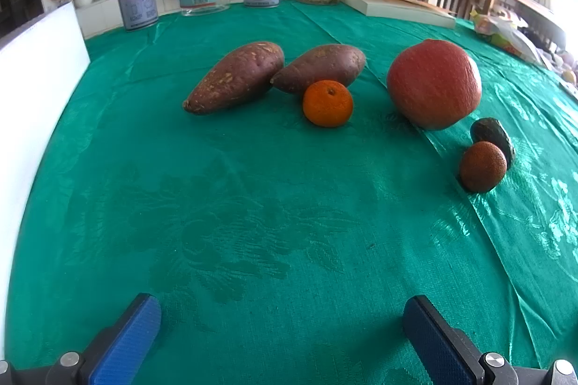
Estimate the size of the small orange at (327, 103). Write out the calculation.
Physical size ≈ 3.2 cm
Opposite edges: (302, 103), (353, 103)
Size in the image = 353 - 302 = 51 px
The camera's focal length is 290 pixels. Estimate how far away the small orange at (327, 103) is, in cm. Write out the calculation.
Depth = focal length * physical size / size in the image = 290 * 3.2 / 51 = 18.2 cm
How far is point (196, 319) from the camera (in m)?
0.110
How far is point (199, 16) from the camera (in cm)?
37.8
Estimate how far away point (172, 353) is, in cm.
10.1
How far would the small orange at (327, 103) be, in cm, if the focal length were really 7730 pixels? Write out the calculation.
Depth = focal length * physical size / size in the image = 7730 * 3.2 / 51 = 485.0 cm
